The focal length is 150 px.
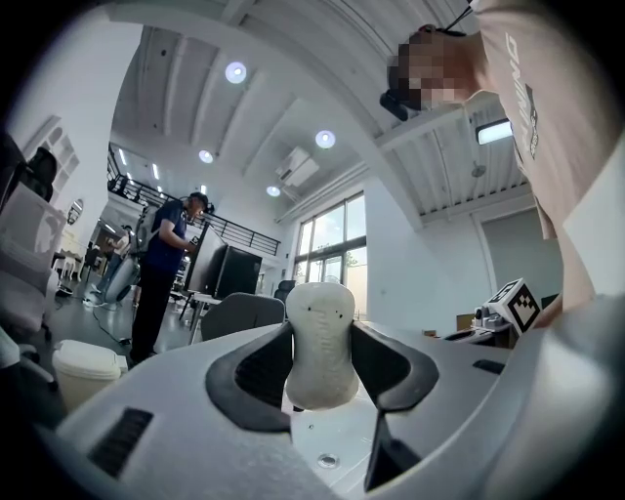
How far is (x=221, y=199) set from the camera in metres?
5.54

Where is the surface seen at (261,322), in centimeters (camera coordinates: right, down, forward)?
(-27.0, 35.9, 65.5)

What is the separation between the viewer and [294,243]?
5.94m

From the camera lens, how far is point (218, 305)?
0.56 meters

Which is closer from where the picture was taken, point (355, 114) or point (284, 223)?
point (355, 114)

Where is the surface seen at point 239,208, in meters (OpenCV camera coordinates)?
(-3.330, -1.797, 5.871)

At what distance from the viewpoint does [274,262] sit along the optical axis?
6.16 metres

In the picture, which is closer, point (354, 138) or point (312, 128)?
point (354, 138)

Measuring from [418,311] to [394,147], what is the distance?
257.8cm

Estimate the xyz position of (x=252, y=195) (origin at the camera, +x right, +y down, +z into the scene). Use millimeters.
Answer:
(-2961, -2504, 6299)

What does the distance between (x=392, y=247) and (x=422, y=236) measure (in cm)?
66.8

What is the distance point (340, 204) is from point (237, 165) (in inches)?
192.59

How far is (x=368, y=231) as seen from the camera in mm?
3583

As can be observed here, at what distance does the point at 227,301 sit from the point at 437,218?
3.29m

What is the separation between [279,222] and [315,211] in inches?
80.34

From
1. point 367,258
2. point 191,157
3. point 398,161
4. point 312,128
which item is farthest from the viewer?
point 191,157

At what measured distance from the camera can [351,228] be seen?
14.431 ft

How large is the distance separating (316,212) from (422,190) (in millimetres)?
4246

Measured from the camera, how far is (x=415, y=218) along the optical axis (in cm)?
228.5

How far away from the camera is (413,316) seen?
2242 millimetres

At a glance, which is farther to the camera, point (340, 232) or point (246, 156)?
point (246, 156)

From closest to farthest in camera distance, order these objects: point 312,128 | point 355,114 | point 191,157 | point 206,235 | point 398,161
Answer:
point 206,235 < point 355,114 < point 398,161 < point 312,128 < point 191,157

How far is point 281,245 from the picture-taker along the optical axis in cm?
654.2
